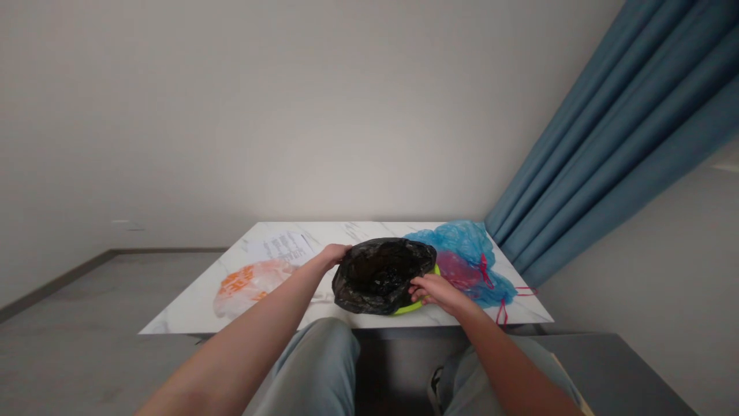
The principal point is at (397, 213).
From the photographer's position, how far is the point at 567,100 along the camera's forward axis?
515 millimetres

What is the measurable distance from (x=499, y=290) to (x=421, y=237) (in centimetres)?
36.1

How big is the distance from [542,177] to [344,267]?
2.430ft

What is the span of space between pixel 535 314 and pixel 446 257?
1.226ft

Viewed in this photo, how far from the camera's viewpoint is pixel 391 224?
100.3cm

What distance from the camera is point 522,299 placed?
2.114 ft

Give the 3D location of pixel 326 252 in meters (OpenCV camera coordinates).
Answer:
(-0.178, 0.130, 0.456)

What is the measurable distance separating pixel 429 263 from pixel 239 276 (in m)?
0.558

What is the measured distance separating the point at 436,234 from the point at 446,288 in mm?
479

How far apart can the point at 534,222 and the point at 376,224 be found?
0.702m

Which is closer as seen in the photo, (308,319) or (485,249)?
(308,319)

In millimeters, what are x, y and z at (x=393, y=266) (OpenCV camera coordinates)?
(-15, 254, 652)

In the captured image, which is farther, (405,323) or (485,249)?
(485,249)

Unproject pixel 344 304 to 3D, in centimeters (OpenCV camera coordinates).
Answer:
(-11.5, 26.2, 39.6)

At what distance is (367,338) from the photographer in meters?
0.646

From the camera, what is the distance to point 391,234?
0.907m

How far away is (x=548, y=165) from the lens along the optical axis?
0.586 metres

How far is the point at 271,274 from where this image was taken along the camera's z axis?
0.545m

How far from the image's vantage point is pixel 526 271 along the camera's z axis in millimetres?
735

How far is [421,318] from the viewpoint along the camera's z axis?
0.573m

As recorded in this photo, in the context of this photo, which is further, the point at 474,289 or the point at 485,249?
the point at 485,249
